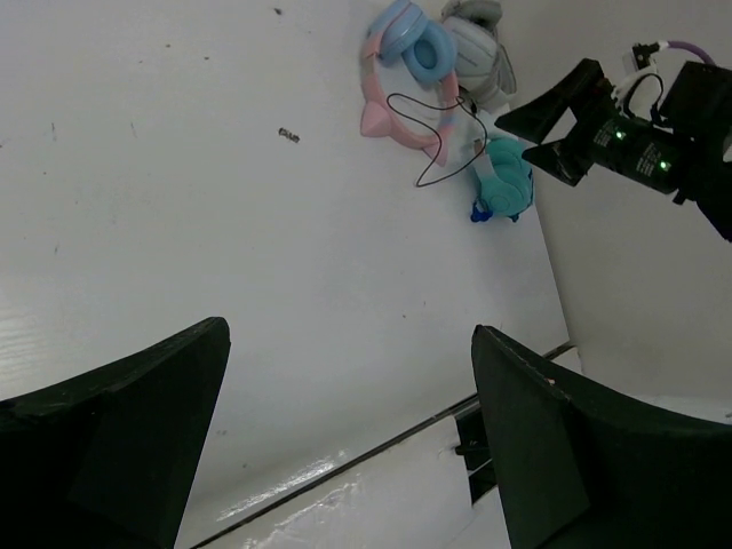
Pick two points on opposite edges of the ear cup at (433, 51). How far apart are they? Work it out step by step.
Actual size ≈ 7.6 cm
Opposite edges: (412, 73), (450, 35)
Size in pixels = √((450 - 412)² + (73 - 35)²) = 54 px
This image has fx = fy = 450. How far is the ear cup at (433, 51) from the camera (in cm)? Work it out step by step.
Depth = focal length × actual size / size in pixels = 450 × 7.6 / 54 = 63.3 cm
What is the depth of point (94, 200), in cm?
38.6
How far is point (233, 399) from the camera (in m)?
0.432
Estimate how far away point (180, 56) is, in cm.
46.2
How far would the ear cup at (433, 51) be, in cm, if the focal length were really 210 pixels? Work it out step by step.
Depth = focal length × actual size / size in pixels = 210 × 7.6 / 54 = 29.6 cm
